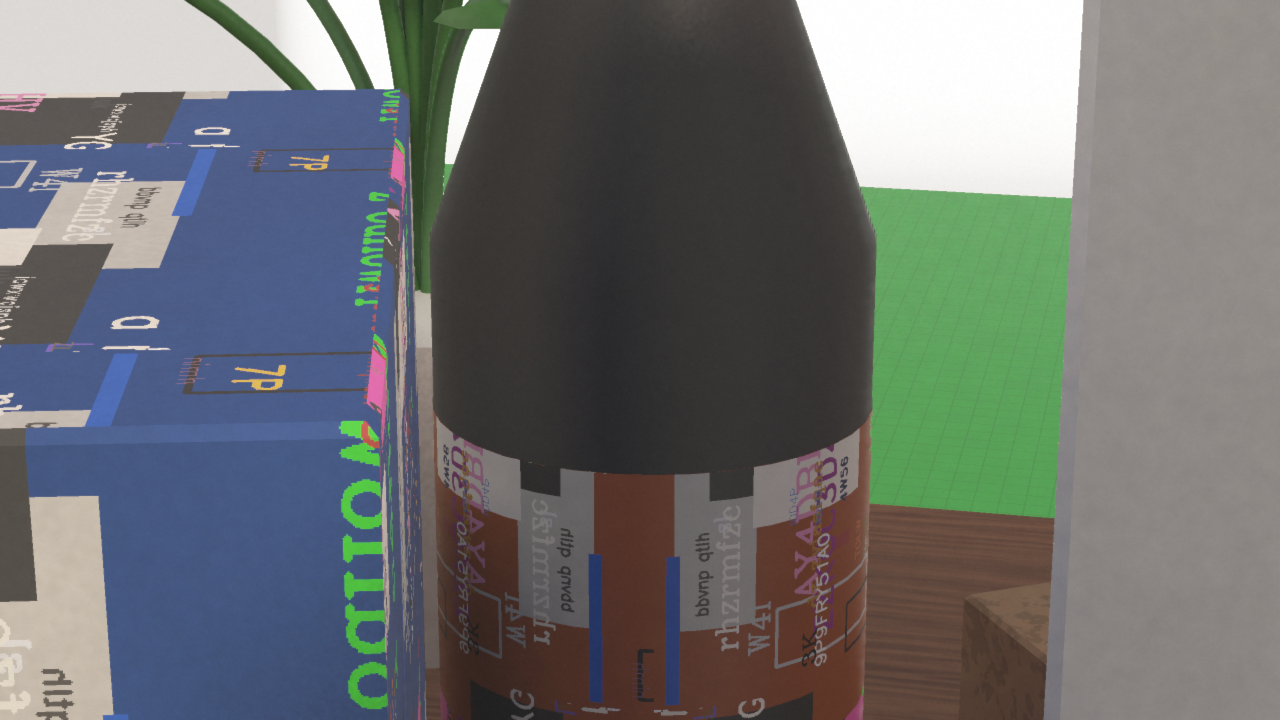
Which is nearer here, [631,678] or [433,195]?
[631,678]

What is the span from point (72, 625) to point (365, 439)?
0.82 inches

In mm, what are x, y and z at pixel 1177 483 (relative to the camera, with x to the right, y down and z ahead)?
(46, 11, 222)

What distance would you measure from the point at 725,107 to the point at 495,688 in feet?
0.276

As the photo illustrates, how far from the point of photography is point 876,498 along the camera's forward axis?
127.47 inches

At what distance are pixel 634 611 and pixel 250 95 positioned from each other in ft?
0.387

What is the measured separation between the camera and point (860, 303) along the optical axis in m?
0.335

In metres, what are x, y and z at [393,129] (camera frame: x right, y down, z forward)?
(-0.021, -0.020, 0.220)

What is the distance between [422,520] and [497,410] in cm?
19.7

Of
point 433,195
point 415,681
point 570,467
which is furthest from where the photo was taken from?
point 433,195

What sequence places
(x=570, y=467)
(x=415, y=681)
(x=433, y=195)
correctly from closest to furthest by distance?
(x=415, y=681), (x=570, y=467), (x=433, y=195)

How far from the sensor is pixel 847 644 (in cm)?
34.9

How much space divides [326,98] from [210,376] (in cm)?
7.8

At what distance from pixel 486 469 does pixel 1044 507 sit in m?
2.927

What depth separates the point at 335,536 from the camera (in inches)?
5.94

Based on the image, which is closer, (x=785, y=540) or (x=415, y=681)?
(x=415, y=681)

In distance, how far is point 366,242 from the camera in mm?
186

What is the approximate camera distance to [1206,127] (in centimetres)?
21.2

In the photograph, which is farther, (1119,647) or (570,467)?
(570,467)

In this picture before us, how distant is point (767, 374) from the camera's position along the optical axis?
1.064ft

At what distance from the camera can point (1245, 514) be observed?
0.223 meters

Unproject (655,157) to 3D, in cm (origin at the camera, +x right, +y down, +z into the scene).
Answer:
(0.2, -2.5, 31.8)

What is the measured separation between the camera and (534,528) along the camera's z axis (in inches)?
13.04
